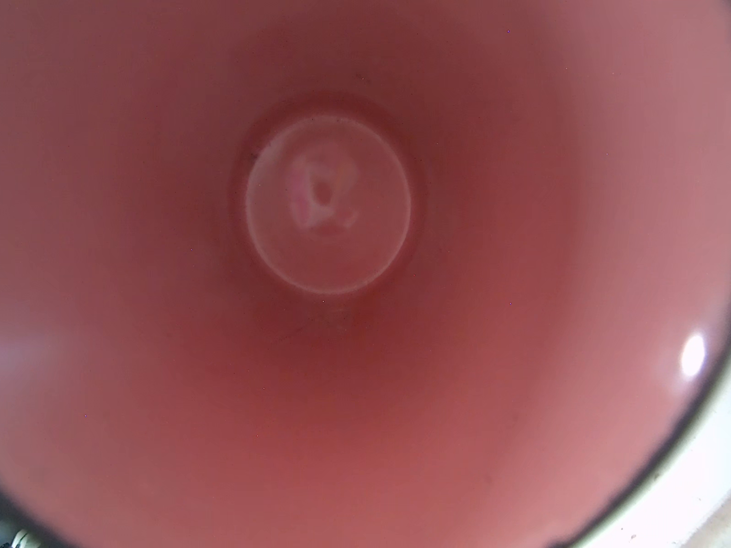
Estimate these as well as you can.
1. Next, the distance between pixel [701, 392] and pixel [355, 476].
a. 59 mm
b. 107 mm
a
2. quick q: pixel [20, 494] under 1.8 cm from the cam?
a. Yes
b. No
b
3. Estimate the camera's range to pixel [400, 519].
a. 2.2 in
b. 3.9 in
a
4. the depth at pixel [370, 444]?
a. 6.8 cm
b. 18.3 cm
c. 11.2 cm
a
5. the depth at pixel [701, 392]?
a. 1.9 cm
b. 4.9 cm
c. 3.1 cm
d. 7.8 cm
b
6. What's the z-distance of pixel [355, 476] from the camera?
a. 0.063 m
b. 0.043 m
a
